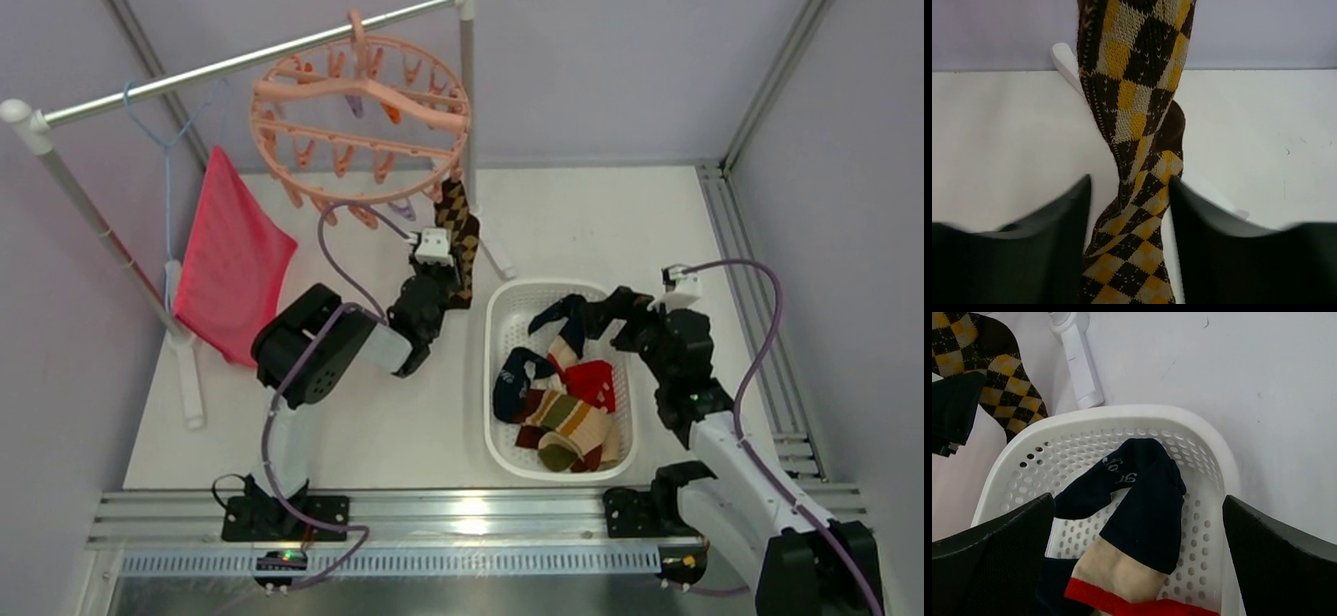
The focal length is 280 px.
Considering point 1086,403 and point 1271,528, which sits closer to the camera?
point 1271,528

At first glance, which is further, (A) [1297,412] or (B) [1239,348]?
(B) [1239,348]

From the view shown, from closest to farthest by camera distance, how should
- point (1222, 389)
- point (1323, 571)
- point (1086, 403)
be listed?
point (1323, 571), point (1222, 389), point (1086, 403)

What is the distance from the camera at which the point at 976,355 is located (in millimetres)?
323

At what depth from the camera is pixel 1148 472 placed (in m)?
0.217

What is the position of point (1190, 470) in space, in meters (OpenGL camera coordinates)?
(0.052, -0.006, -0.261)

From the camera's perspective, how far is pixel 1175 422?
200 mm

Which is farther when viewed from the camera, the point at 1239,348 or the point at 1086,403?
the point at 1086,403

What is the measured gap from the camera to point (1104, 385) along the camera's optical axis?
1.225ft

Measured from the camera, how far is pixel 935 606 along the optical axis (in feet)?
0.219

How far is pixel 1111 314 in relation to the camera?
421 millimetres

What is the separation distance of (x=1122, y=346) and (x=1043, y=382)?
5.43 inches

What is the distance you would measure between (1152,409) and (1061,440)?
0.108m

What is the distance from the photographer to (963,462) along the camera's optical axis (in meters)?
0.469

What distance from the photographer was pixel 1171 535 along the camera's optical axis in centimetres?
23.2

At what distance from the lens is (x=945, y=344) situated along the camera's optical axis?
0.302 meters

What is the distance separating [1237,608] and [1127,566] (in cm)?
10.7

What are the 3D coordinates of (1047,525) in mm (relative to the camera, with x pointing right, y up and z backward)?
(-43, -31, -142)

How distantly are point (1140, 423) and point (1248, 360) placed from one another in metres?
0.151

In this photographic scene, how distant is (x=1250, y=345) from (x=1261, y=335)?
0.014m

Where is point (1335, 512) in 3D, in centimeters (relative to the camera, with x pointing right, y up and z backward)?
(15.2, -3.7, -20.7)

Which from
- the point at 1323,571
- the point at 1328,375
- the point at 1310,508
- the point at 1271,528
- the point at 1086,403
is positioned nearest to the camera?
the point at 1323,571

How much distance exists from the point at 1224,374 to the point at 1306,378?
0.254 ft
